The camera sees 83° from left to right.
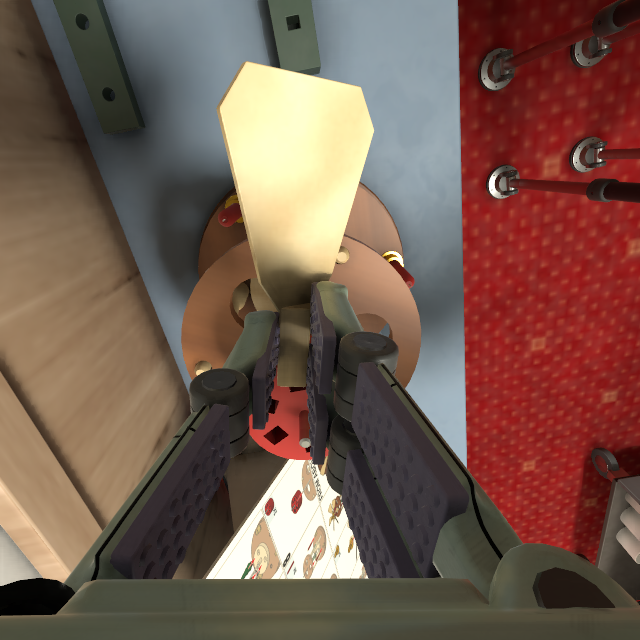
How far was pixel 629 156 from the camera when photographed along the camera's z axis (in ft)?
3.031

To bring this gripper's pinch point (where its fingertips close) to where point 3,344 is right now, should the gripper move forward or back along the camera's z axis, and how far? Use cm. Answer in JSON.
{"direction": "forward", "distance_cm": 11.7}

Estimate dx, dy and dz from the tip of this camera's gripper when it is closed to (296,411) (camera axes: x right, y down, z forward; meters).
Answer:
(-0.003, 0.037, 0.062)

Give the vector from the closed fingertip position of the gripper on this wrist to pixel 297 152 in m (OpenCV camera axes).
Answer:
(0.002, -0.065, -0.015)

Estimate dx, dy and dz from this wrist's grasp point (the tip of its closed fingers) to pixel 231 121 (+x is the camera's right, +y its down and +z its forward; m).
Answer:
(-0.015, -0.068, -0.029)

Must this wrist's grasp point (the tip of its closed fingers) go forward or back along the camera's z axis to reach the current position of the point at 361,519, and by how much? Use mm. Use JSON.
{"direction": "back", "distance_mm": 46}

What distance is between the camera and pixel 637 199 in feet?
2.118

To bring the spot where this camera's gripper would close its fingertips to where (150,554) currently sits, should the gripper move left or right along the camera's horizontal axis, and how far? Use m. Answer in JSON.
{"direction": "left", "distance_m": 0.017}

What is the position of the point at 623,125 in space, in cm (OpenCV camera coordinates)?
(89.1, -57.1, 106.0)

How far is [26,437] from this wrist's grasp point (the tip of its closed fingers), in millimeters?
224

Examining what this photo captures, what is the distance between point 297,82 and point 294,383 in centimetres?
10.5

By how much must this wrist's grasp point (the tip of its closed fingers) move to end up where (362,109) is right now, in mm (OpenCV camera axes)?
(24, -83, -8)

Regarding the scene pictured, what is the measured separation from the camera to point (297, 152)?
0.377 ft

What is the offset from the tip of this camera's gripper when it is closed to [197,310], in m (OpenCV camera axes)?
(-0.072, -0.018, 0.110)

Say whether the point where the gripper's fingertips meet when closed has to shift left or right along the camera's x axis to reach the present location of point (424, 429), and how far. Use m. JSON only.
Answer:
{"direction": "right", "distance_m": 0.028}

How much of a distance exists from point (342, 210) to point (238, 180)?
0.134ft

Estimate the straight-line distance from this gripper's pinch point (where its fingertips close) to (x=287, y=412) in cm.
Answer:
7.3

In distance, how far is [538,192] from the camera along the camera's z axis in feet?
3.693

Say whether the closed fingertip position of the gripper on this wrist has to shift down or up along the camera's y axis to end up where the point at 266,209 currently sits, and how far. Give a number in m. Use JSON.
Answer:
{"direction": "up", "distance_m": 0.048}

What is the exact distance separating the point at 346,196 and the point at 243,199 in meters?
0.040
